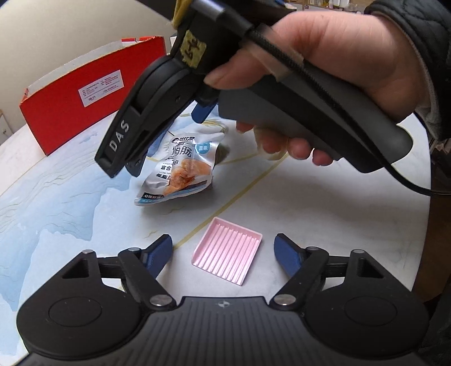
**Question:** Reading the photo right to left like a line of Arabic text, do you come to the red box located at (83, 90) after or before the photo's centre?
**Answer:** after

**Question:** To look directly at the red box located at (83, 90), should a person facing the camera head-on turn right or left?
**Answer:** right

